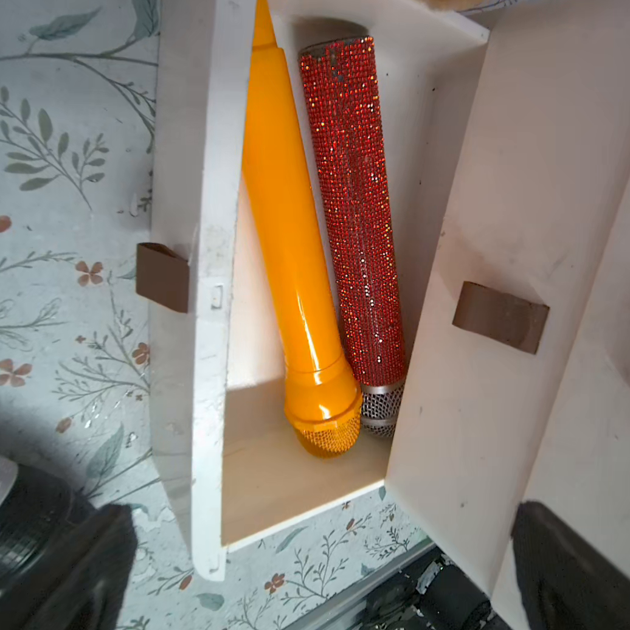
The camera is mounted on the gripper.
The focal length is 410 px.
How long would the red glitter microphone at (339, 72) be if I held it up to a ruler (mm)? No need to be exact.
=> 211
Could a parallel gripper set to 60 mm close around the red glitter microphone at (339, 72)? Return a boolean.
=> true
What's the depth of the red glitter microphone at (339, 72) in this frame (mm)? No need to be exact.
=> 195
